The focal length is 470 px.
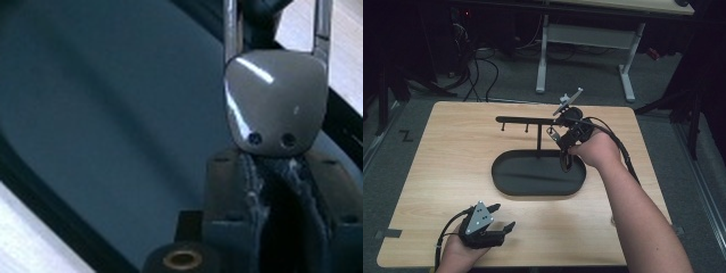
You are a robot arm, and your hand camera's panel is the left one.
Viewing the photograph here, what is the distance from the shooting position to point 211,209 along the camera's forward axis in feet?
0.269

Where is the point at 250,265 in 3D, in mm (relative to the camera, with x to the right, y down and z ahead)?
(12, 22, 77)

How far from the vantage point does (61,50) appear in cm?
29.5

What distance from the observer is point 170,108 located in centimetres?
28.3

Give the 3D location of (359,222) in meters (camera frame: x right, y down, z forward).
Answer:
(0.029, 0.014, 0.073)

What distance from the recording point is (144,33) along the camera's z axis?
0.958 feet

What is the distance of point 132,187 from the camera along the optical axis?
10.89 inches

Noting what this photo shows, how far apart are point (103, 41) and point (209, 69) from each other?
0.066m

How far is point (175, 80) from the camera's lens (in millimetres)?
285

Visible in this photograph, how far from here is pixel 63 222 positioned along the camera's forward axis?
275 mm

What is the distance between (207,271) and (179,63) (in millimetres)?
227

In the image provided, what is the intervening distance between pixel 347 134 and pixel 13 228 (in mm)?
202

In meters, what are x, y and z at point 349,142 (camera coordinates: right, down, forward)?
(0.100, 0.004, 0.268)

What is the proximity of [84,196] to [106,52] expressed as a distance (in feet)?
0.286

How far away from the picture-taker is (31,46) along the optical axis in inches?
11.68

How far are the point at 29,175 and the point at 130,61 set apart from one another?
8.9cm

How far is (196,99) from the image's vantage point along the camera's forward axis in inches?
11.11

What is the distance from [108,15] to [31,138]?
3.42 inches
